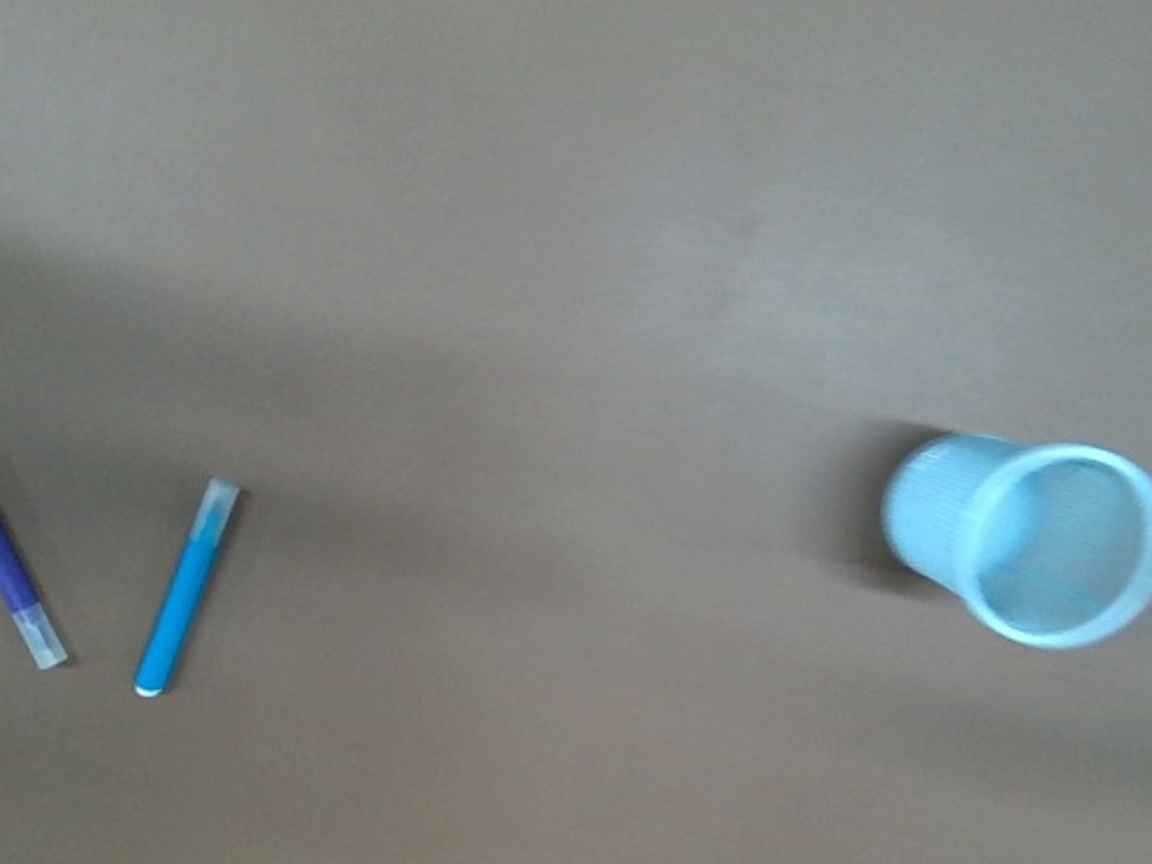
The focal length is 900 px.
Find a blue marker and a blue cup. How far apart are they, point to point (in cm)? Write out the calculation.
Blue marker: at (180, 605), depth ≈ 48.8 cm
Blue cup: at (1050, 535), depth ≈ 46.0 cm
Difference across the image ≈ 46.1 cm
Depth difference = 48.8 - 46.0 = 2.8 cm
Distance = √(difference across the image² + depth difference²) = √(46.1² + 2.8²) = 46.2 cm
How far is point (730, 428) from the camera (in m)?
0.469
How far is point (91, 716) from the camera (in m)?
0.516
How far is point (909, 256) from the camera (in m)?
0.446
